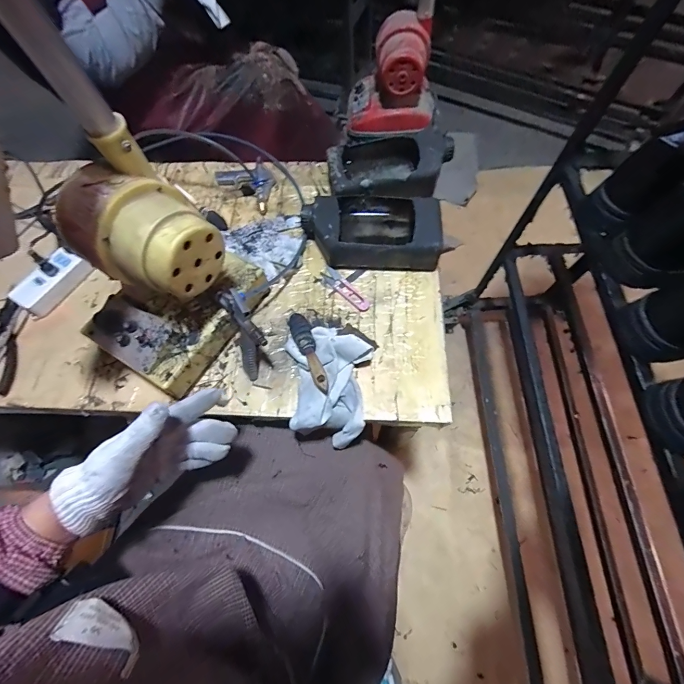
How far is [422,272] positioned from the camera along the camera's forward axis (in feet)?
1.848

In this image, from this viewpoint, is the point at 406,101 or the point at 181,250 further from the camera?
the point at 406,101

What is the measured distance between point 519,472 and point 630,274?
634 millimetres

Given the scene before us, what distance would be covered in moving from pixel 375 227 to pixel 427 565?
0.795 m

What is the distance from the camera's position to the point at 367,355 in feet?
1.592

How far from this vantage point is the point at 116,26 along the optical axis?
703mm

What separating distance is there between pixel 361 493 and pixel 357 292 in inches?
11.84

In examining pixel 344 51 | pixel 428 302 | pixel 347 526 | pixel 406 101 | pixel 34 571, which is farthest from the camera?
pixel 344 51

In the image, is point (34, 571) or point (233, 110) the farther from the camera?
point (233, 110)

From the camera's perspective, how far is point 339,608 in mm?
390

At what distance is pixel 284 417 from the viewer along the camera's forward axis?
0.474m

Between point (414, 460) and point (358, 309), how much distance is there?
55.4cm

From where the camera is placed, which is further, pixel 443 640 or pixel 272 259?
pixel 443 640

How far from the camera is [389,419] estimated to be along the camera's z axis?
46.5 centimetres

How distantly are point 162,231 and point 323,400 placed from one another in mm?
268

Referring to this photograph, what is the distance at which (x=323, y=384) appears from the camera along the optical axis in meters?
0.447

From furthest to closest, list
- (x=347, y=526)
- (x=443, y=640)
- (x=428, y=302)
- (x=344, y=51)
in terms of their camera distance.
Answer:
(x=344, y=51) → (x=443, y=640) → (x=428, y=302) → (x=347, y=526)

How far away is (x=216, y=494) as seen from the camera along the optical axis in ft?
1.478

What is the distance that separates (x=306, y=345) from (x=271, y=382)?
3.00 inches

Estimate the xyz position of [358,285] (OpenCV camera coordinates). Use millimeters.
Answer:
(28, -93, 558)

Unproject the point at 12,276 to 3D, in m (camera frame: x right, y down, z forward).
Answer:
(-0.587, -0.116, 0.608)

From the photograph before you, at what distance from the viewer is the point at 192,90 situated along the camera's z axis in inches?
32.62

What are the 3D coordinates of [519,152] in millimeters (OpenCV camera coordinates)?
(714, -762, 1373)
